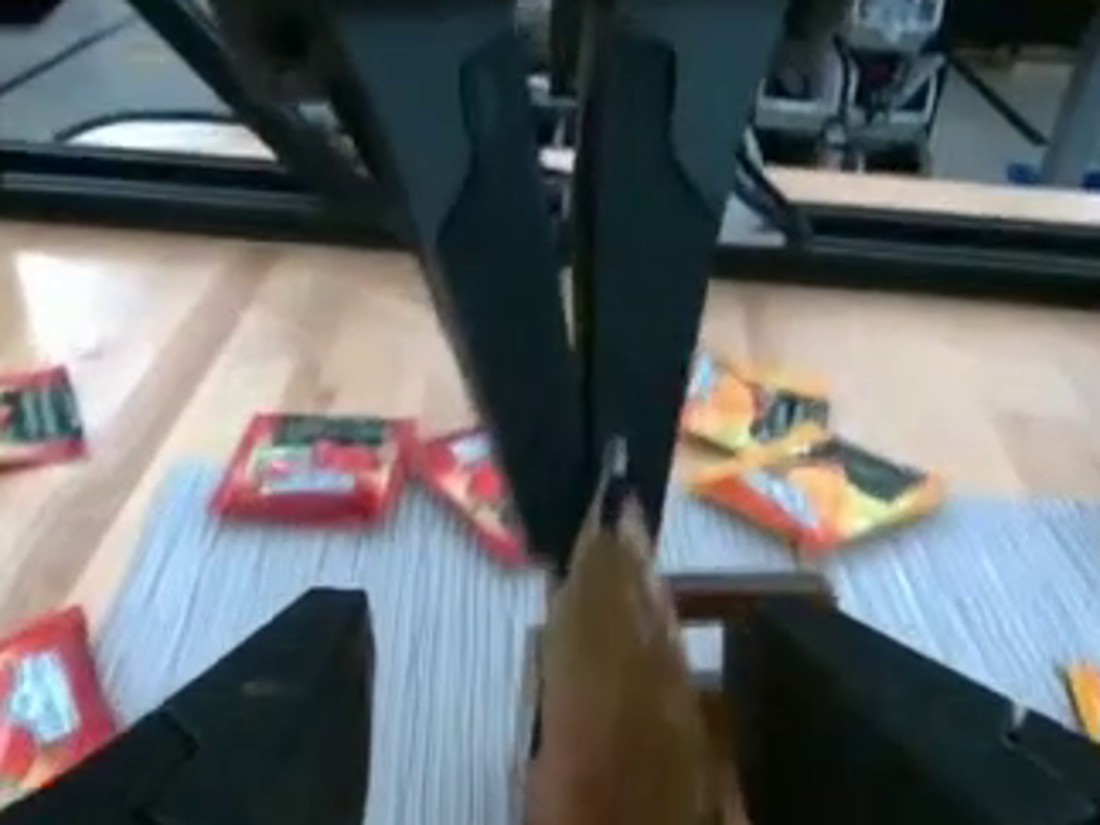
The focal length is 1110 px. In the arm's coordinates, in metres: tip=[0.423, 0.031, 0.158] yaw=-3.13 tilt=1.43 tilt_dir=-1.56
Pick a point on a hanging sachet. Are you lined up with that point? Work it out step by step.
Hanging sachet: at (624, 744)
Where the gripper would land if it went straight down: (548, 613)
Error right in the picture ≈ 0.004 m
Error up in the picture ≈ -0.020 m
Picture right, in the arm's axes = (cos(yaw), sin(yaw)) = (cos(-3.13), sin(-3.13)) = (-1.000, -0.012)
Picture up, in the arm's axes = (-sin(yaw), cos(yaw)) = (0.012, -1.000)
Move = error right * picture right + error up * picture up = 0.004 * (-1.000, -0.012) + (-0.020) * (0.012, -1.000) = (-0.004, 0.020) m
New position = tip + move = (0.423, 0.031) + (-0.004, 0.020) = (0.419, 0.051) m
Length of the move = sqrt((-0.004)^2 + 0.020^2) = 0.02040 m
Lined up (within 0.02 m)? 0.02040 >= 0.02, so no
